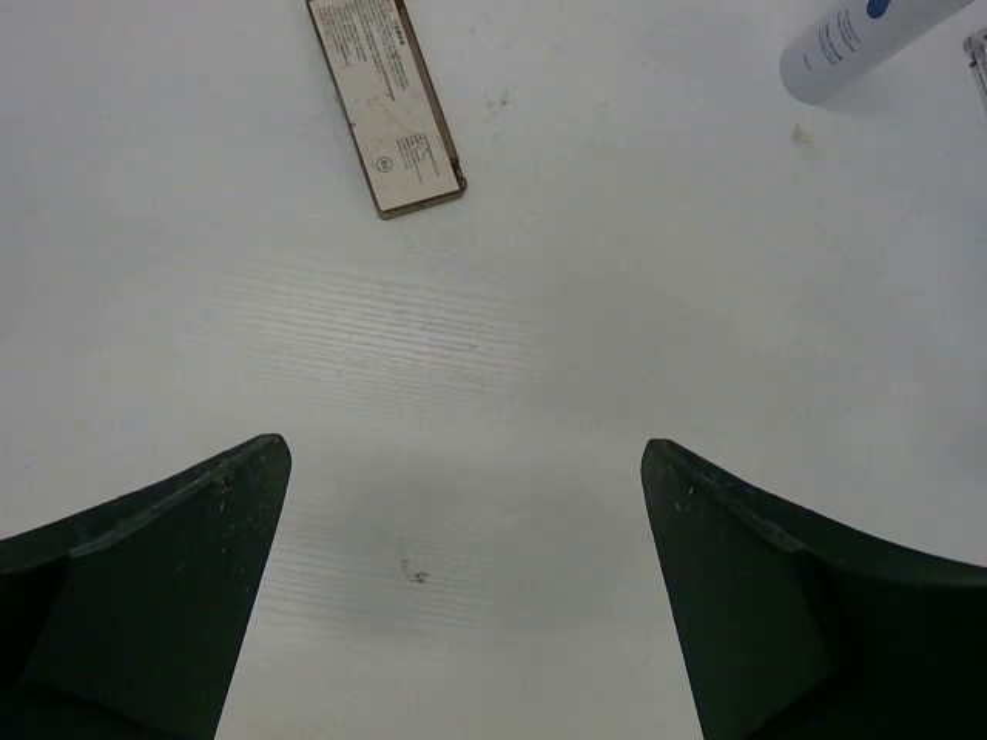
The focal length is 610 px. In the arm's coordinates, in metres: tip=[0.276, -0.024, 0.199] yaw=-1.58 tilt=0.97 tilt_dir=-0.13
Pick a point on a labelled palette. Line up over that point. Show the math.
Labelled palette: at (387, 100)
Spot straight below the gripper: (415, 437)
Error right in the picture ≈ -0.020 m
Error up in the picture ≈ 0.181 m
Picture right, in the arm's axes = (cos(yaw), sin(yaw)) = (cos(-1.58), sin(-1.58)) = (-0.009, -1.000)
Picture up, in the arm's axes = (-sin(yaw), cos(yaw)) = (1.000, -0.009)
Move = error right × picture right + error up × picture up = -0.020 × (-0.009, -1.000) + 0.181 × (1.000, -0.009) = (0.181, 0.018) m
Target = tip + move = (0.276, -0.024) + (0.181, 0.018) = (0.457, -0.006) m
Distance to move = √(0.181² + 0.018²) = 0.182 m
Lined up before the move (within 0.02 m)? 0.182 ≥ 0.02, so no
